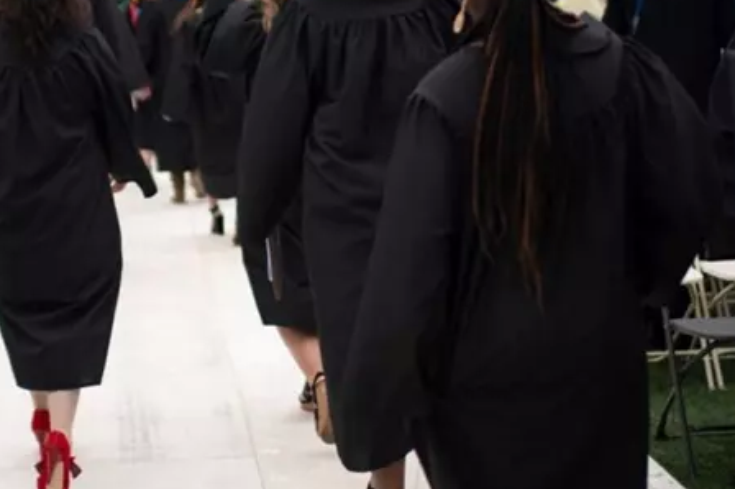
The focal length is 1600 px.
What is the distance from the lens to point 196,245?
1190 centimetres

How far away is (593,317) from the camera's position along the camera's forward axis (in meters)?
3.30

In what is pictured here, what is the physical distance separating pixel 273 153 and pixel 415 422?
1359 mm

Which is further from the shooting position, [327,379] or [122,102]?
[122,102]

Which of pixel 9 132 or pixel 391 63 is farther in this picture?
pixel 9 132

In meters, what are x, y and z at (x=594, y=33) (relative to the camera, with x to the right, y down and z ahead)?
(0.47, -0.44, 3.37)

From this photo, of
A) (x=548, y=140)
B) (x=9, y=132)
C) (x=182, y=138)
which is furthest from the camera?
(x=182, y=138)

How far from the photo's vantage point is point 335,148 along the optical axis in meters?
4.82

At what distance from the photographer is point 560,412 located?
3.31 m

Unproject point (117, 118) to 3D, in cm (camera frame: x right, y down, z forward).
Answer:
(-98, -49, 620)

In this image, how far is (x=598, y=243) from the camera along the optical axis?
3.31m

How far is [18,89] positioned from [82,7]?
0.44 meters

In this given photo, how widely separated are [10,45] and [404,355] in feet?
11.0

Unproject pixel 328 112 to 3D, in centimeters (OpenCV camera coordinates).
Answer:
(-12, -40, 480)

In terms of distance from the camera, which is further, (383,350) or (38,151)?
(38,151)

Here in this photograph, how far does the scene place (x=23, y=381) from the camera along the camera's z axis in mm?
6124

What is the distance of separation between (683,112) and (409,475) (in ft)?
10.4

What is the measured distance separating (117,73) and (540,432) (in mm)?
3311

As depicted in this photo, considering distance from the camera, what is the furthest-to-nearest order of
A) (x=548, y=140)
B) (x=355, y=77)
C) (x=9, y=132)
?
1. (x=9, y=132)
2. (x=355, y=77)
3. (x=548, y=140)

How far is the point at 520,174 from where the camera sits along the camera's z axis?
3176 mm

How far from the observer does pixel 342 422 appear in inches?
133

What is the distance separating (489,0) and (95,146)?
3.17 metres

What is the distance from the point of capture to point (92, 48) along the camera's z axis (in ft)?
20.2
